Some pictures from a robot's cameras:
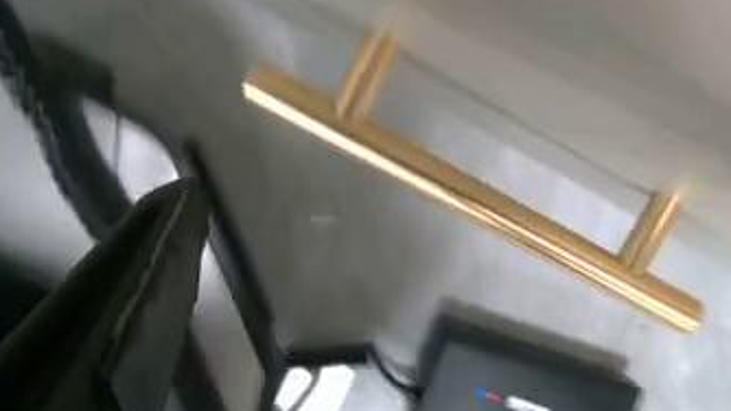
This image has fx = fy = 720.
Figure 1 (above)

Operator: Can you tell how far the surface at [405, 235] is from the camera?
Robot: It's 66.2 centimetres away.
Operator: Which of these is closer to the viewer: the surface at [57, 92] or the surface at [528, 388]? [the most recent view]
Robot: The surface at [57, 92] is in front.
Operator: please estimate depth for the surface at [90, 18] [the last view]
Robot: It's about 62.5 centimetres away.
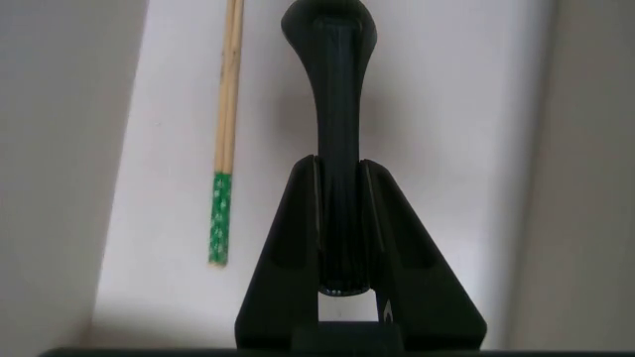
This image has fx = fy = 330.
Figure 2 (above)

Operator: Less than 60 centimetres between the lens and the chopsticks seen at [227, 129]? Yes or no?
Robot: Yes.
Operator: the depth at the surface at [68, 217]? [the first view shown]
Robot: The surface at [68, 217] sits about 39.6 centimetres away.
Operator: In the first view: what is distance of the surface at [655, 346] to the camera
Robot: Close to 68.7 centimetres.
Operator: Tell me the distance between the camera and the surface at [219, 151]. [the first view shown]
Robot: It's 64.9 centimetres away.
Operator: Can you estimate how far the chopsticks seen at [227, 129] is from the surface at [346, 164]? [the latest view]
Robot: I get 17.1 centimetres.
